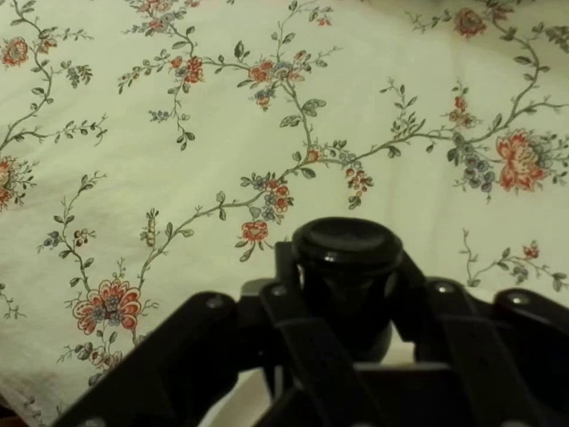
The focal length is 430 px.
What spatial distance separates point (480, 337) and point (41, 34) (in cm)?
36.3

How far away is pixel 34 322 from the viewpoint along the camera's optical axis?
9.84 inches

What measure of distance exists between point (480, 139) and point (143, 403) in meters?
0.25

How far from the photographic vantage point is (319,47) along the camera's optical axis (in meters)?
0.31

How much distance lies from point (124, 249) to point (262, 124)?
11.7 centimetres

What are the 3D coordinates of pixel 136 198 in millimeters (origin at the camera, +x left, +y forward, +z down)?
(92, 266, -9)

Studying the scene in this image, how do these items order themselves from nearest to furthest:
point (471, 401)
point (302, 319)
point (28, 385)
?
point (471, 401) → point (302, 319) → point (28, 385)

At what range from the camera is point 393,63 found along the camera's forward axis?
0.975 ft

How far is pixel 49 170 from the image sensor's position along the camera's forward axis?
280 mm

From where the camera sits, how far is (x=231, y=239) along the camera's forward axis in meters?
0.25

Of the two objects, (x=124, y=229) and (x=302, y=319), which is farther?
(x=124, y=229)

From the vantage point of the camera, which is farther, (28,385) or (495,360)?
(28,385)

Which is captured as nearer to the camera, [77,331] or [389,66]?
[77,331]

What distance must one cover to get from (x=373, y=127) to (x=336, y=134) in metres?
0.02

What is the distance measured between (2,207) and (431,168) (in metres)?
0.27

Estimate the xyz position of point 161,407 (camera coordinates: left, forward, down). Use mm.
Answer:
(24, 84, 38)

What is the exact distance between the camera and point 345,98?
28.8 cm

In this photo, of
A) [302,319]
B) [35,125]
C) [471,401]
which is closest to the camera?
[471,401]

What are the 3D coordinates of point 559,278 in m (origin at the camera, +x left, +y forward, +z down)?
(-0.142, 0.233, 0.034)

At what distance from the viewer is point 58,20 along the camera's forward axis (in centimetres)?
33.2

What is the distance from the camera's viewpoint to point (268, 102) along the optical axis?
0.947 ft

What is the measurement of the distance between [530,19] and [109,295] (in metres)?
0.32

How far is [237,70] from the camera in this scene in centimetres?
30.3
